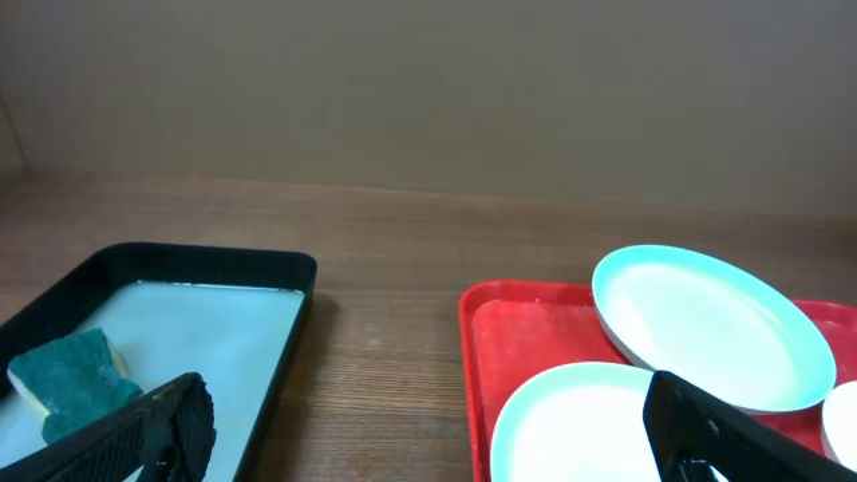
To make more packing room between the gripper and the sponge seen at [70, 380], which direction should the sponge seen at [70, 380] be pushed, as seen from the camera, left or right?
Left.

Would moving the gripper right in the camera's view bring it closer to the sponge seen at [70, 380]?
No.

